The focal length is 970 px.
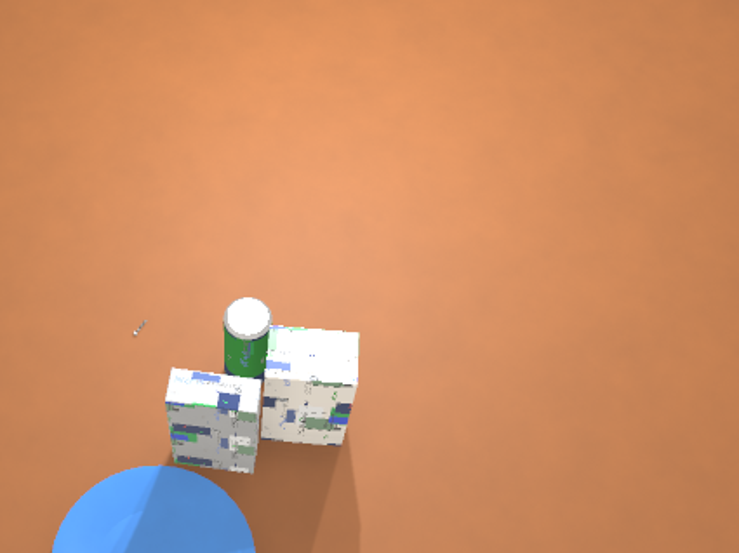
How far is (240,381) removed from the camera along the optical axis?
96.4cm

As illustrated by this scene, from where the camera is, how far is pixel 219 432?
998mm

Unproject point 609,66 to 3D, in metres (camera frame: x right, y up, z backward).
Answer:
(0.340, 0.298, -1.490)

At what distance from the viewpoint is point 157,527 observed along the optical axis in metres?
1.043

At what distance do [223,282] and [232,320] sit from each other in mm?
187

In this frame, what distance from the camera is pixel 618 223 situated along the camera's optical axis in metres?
1.343

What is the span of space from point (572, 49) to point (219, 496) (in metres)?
0.854

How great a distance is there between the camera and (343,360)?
997 millimetres

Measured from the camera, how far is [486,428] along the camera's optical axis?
1162 mm

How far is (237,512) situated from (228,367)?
0.170 metres

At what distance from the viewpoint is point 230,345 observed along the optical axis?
41.95 inches

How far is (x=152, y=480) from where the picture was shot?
1.061m

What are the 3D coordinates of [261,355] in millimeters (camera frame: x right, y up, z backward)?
(-121, -89, -1086)
